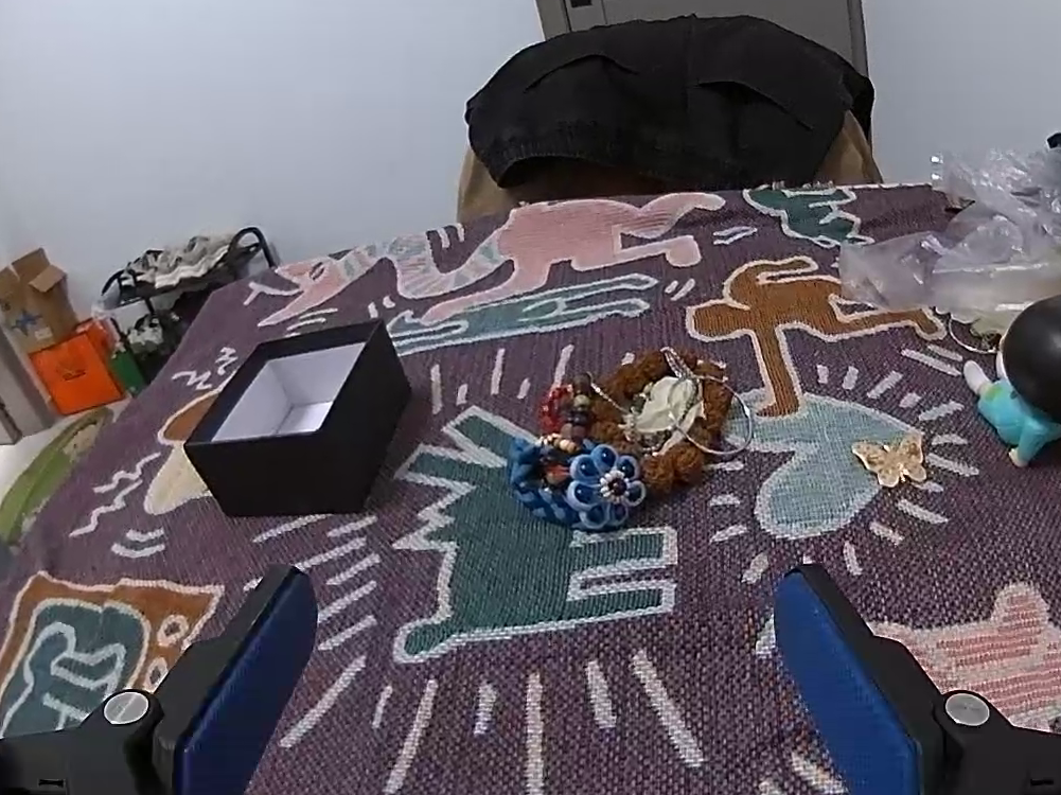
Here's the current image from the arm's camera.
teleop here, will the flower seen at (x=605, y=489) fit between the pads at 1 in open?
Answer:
no
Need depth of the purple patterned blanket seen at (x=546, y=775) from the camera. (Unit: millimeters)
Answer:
219 mm
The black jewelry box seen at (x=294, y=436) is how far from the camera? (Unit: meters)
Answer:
0.332 m
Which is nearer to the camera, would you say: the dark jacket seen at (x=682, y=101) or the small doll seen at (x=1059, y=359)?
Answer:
the small doll
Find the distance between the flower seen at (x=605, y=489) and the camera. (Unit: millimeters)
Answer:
300 mm
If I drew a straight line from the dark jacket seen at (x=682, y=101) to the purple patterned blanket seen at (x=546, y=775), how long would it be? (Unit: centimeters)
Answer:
72.8 cm
